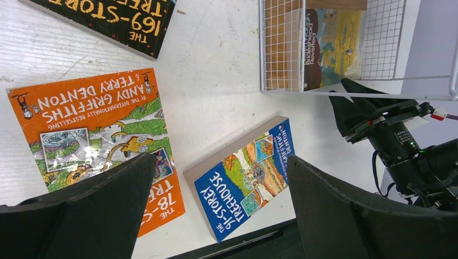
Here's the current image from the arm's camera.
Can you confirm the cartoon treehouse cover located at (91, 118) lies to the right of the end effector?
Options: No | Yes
No
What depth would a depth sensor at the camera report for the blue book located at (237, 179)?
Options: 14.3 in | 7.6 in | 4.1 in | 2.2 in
14.3 in
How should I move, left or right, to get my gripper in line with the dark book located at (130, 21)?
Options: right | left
left
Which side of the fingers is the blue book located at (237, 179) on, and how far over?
right 0.8 in
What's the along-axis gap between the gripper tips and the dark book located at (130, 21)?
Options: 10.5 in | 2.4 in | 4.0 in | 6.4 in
6.4 in
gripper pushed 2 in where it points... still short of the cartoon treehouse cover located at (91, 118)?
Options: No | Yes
Yes
